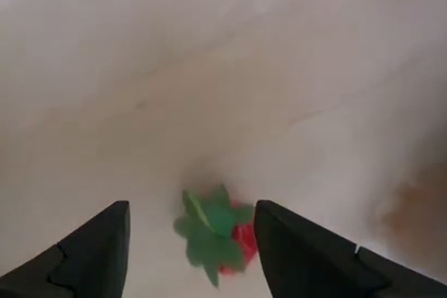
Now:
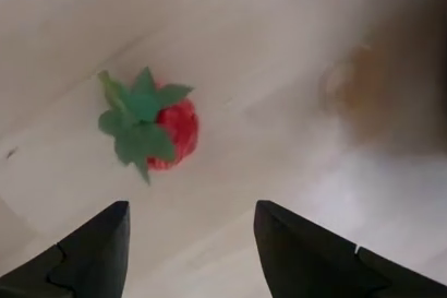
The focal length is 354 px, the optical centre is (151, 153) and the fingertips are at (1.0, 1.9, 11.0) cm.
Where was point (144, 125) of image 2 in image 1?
[220, 238]
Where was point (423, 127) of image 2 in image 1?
out of view
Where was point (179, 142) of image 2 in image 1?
[247, 254]
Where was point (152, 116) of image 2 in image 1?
[228, 231]
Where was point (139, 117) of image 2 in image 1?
[217, 232]
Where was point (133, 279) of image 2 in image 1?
out of view
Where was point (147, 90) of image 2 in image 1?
[223, 205]
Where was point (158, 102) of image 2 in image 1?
[234, 218]
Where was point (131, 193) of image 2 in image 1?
[198, 292]
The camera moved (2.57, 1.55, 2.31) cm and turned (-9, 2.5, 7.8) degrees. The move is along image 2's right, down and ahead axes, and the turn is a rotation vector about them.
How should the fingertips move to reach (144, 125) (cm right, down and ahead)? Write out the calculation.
Match in image 1: (220, 238)
Lens distortion: small
Without the rotation = (220, 238) rotated by (9, -2.5, -7.8) degrees = (210, 172)
Disparity in x = 210 - 144 = 66 px
Pixels from centre = 210 - 151 = 59 px
Depth = (focal length * move right - pixels from centre * move ahead) / disparity = (354 * 2.57 - 59 * 2.31) / 66 = (909.78 - 136.29) / 66 = 773.49 / 66 = 11.7 cm
Right of the camera = (x - centre x) * depth / focal length = (144 - 151) * 11.7 / 354 = -0.2 cm
Down from the camera = (y - centre y) * depth / focal length = (125 - 153) * 11.7 / 354 = -0.9 cm
From the fingertips = (right, down, depth) - fingertips = (-0.2, -0.9, 11.7) - (1.0, 1.9, 11.0) = (-1.2, -2.8, 0.7) cm
Between the fingers? no
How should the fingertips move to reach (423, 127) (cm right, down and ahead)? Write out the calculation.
Match in image 1: out of view, so can't triangulate
Estimated depth ~ 16.5 cm
Right of the camera ~ 12.9 cm
Down from the camera ~ -1.2 cm
From the fingertips = (right, down, depth) - fingertips = (12.9, -1.2, 16.5) - (1.0, 1.9, 11.0) = (11.9, -3.1, 5.5) cm
Between the fingers? no
